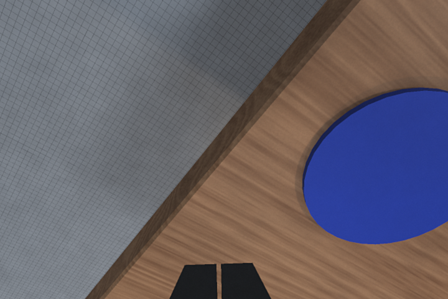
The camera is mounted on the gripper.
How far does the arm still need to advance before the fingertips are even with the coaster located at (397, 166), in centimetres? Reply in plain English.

Moving straight along its axis, the tool tip reaches the level of the coaster located at (397, 166) after 8.6 cm.

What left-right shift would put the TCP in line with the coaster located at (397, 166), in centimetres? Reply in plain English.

The arm's lateral step to align the jaws with the coaster located at (397, 166) is 9.2 cm to the right.

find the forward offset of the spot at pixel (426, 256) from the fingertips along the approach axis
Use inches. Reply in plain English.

The axial distance from the jaws to the spot at pixel (426, 256) is 3.6 in.

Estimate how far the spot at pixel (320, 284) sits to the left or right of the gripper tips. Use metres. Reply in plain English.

With respect to the gripper tips, the lateral displacement of the spot at pixel (320, 284) is 0.069 m to the right.

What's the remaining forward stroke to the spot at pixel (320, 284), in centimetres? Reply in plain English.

Projected onto the approach axis, the distance from the fingertips to the spot at pixel (320, 284) comes to 9.5 cm.

